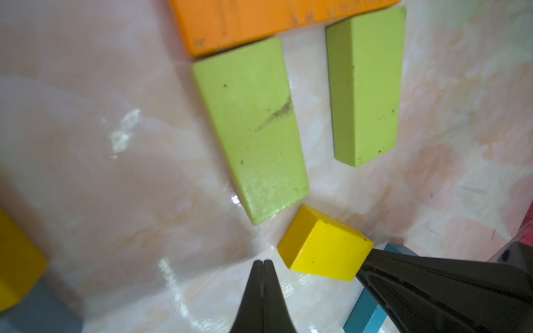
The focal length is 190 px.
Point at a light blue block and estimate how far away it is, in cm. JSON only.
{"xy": [367, 317], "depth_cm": 15.9}
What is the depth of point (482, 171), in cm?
19.7
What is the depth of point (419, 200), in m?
0.160
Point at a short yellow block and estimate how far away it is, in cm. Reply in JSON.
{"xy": [322, 247], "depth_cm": 10.1}
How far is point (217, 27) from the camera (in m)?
0.052
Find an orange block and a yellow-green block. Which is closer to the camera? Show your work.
Orange block: at (217, 24), depth: about 5.2 cm
Yellow-green block: at (365, 39), depth: about 7.2 cm
Depths: 5.2 < 7.2
Closer to the camera: orange block
